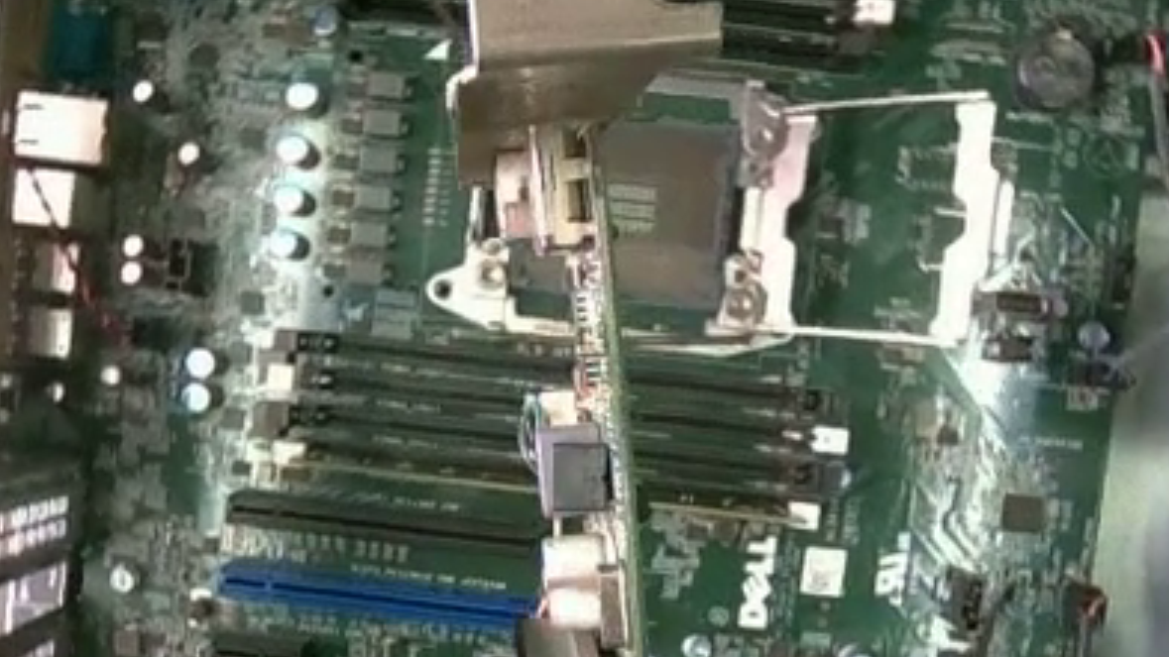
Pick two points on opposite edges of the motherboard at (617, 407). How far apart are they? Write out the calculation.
Real size ≈ 29.5 cm
Endpoints: (47, 354), (1104, 454)
Size in pixels = sqrt((1104 - 47)^2 + (454 - 354)^2) = 1062 px
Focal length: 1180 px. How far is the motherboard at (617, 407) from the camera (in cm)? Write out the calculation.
Distance from the camera = focal length * real size / size in pixels = 1180 * 29.5 / 1062 = 32.8 cm
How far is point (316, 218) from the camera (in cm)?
33.0
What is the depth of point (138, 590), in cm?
33.7
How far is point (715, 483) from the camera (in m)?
0.327
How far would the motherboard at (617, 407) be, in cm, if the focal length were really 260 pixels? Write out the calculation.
Distance from the camera = focal length * real size / size in pixels = 260 * 29.5 / 1062 = 7.2 cm
